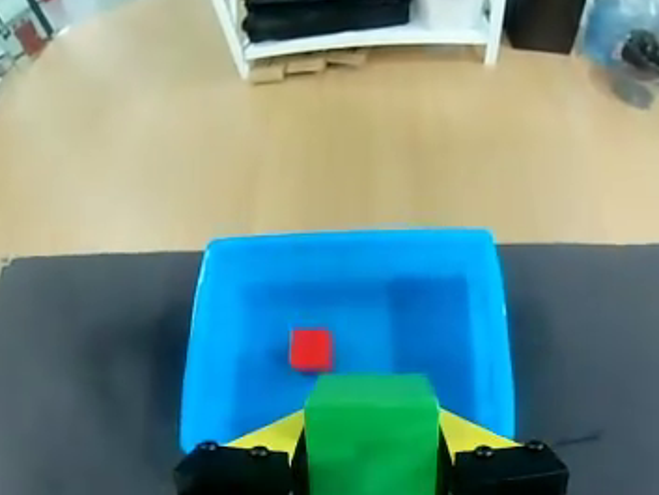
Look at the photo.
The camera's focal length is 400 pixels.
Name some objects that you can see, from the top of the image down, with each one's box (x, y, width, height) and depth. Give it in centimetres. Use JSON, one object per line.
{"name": "white metal shelf", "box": [245, 22, 244, 40], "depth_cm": 143.7}
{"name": "blue plastic bin", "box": [179, 230, 336, 220], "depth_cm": 33.9}
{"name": "red cube", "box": [289, 329, 43, 45], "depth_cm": 29.7}

